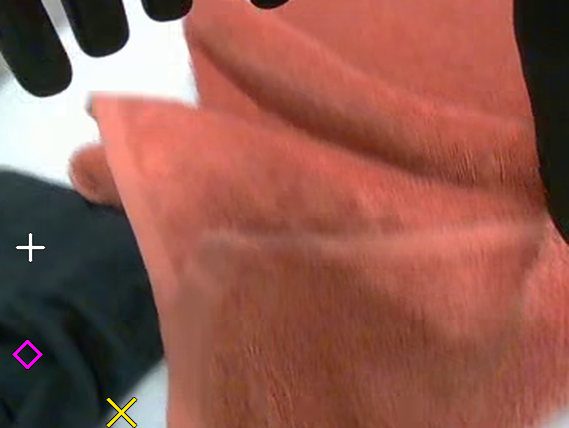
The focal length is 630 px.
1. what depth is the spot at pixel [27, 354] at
0.278 m.
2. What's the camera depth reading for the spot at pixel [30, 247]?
0.363 m.
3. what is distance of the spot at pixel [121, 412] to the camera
0.263 m.
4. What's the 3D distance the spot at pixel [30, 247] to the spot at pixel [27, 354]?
0.101 m.
